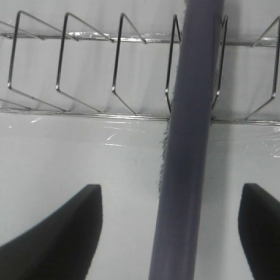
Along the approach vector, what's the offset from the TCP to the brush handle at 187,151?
Estimated 0.09 m.
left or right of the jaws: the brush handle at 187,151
Should be right.
